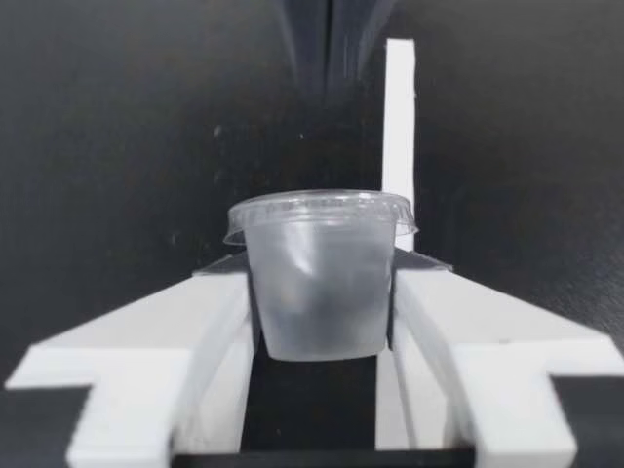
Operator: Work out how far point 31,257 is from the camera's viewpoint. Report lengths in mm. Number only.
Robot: 161
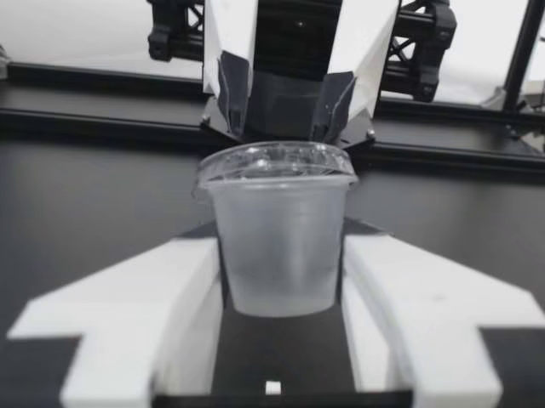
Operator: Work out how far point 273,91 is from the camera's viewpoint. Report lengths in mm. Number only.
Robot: 571
